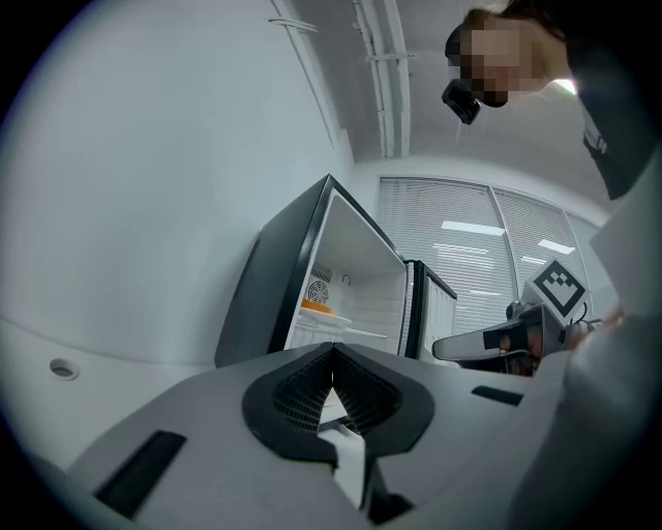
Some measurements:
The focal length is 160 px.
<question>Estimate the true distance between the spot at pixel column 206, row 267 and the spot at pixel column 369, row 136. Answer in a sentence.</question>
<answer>I'd say 2.303 m.</answer>
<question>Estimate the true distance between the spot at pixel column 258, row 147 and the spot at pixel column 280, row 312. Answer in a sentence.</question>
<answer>I'd say 0.595 m.</answer>
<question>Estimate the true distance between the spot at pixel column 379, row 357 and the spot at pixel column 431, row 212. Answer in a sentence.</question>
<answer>I'd say 1.424 m.</answer>
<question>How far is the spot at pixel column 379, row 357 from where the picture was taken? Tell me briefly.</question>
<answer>About 0.083 m from the camera.</answer>
